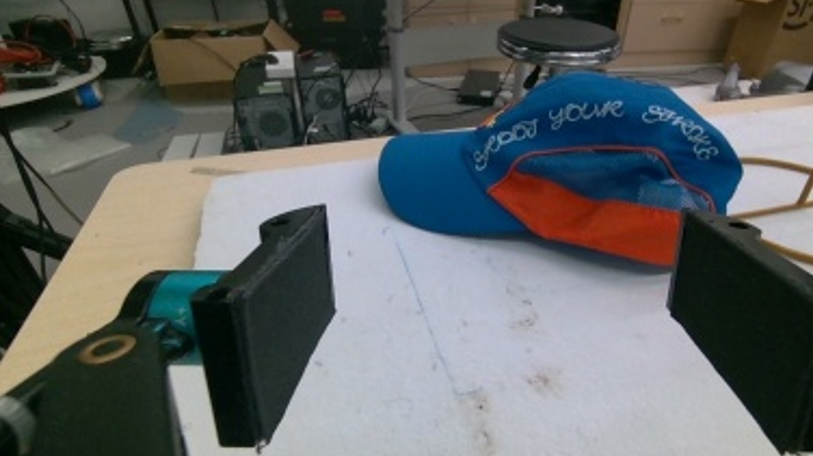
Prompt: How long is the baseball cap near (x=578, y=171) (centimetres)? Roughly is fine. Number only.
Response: 25

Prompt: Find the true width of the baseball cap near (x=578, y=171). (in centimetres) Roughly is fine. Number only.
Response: 12

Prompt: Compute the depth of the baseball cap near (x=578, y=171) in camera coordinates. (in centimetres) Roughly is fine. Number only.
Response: 31

